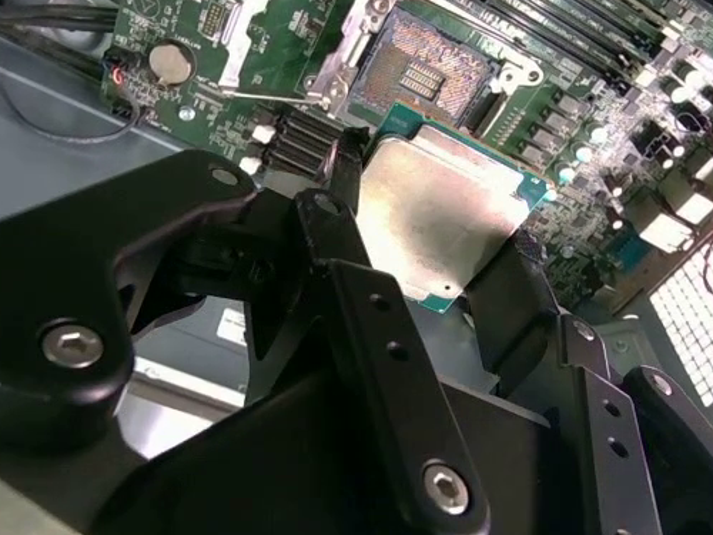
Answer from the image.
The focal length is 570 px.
Question: What's the 3D distance pixel (392, 218) to pixel (358, 39) in centimetres?
Answer: 14.5 cm

Question: From pixel (178, 86), how far is pixel (114, 136) in centimetres?
Answer: 4.1 cm

Question: depth from camera for pixel (114, 136)
Give it in centimetres.
Answer: 27.9 cm

Question: Pixel (178, 86) or pixel (699, 527): which one is farther away from the camera?
Answer: pixel (178, 86)

